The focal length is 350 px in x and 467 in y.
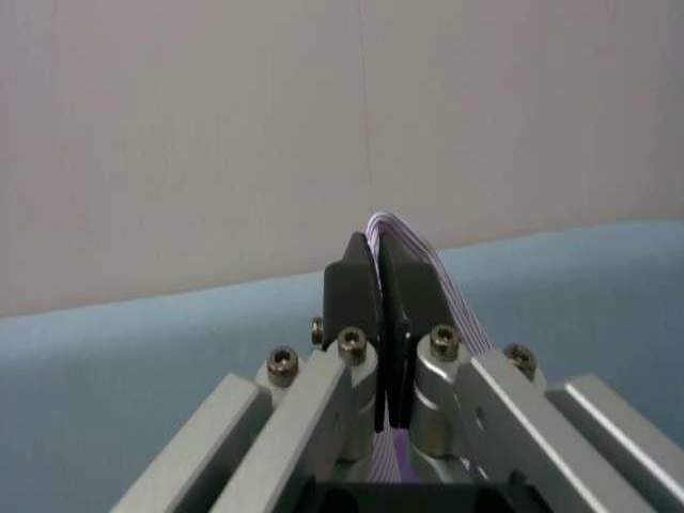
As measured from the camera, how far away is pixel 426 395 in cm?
9.5
